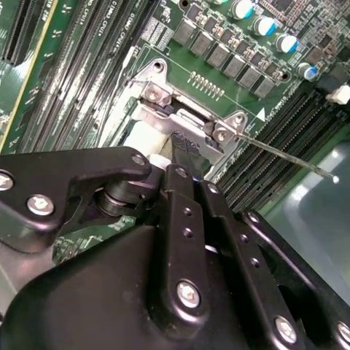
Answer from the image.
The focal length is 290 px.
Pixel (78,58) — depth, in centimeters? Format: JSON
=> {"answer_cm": 14.7}
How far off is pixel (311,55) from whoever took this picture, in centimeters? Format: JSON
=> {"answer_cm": 15.4}
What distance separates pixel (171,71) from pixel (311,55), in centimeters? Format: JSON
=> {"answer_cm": 7.3}
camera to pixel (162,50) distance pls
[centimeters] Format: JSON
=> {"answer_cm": 14.9}
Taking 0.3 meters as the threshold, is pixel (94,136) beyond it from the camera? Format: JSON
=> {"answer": false}
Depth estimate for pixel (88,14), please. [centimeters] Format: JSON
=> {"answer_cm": 13.6}
